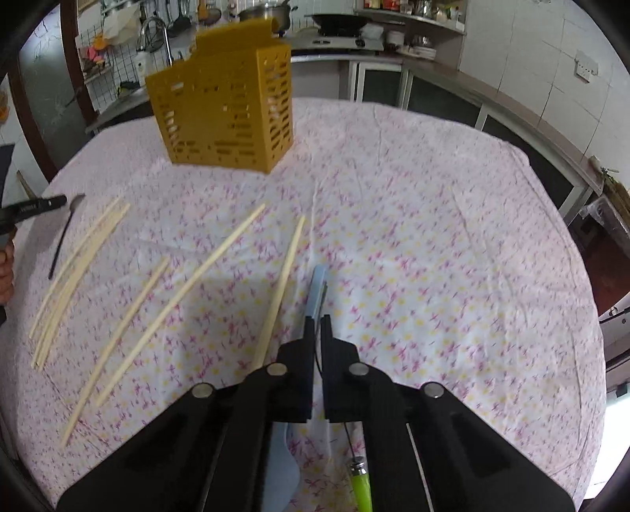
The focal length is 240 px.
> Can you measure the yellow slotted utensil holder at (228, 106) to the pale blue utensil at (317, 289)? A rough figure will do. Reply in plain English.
About 185 millimeters.
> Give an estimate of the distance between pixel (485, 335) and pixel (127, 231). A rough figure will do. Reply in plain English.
332 millimeters or so.
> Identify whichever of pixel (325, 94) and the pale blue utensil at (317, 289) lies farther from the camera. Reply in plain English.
Pixel (325, 94) is farther.
